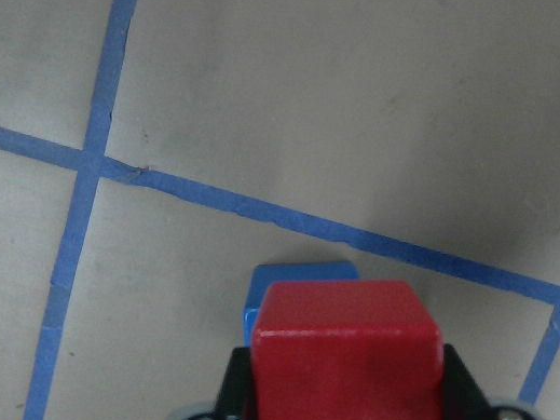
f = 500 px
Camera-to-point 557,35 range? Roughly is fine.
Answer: 21 centimetres
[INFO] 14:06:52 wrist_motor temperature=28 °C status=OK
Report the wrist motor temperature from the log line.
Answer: 28 °C
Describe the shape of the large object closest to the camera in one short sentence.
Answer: It looks like a block with flat faces and straight edges.
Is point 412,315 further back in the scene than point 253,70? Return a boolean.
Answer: false
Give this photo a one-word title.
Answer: Blocks
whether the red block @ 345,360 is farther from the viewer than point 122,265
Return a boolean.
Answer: false
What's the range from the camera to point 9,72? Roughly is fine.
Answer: 22 centimetres
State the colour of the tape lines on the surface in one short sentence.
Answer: The tape lines are blue.
